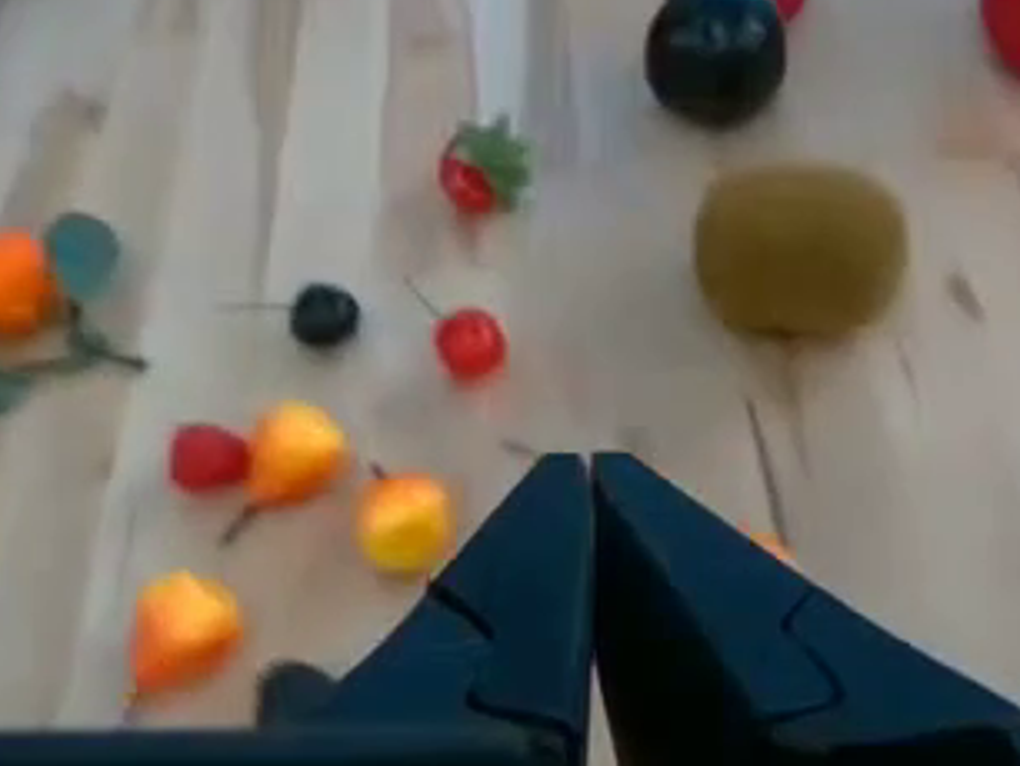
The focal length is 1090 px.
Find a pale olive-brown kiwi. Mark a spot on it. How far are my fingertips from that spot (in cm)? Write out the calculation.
Where the fingertips would meet: pixel (608, 509), depth ~ 10.9 cm
Pale olive-brown kiwi: pixel (801, 244), depth ~ 35.4 cm
Ahead = object depth - fingertip depth = 35.4 - 10.9 = 24.5 cm
Right of the fingertips ~ 8.7 cm
Down from the fingertips ~ -4.4 cm
Distance = sqrt(ahead**2 + right**2 + down**2) = sqrt(24.5**2 + 8.7**2 + (-4.4)**2) = 26.4 cm
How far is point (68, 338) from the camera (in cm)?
41.9
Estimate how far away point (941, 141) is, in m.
0.43
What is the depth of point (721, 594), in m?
0.07
